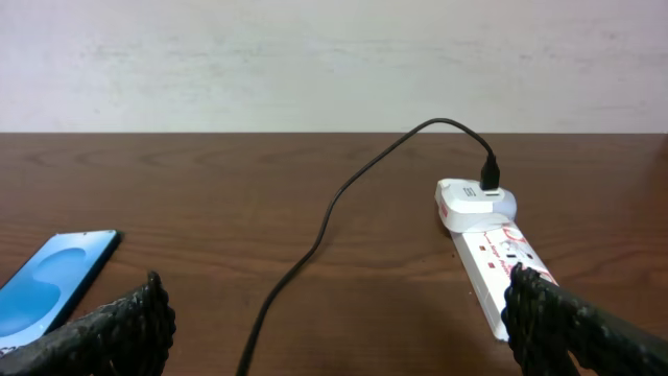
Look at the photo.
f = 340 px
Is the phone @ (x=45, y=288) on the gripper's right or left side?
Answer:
left
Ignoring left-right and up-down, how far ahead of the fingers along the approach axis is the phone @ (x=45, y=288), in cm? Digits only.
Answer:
16.4
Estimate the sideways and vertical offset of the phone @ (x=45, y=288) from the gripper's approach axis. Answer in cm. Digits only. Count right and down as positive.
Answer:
(-26.0, 13.9)
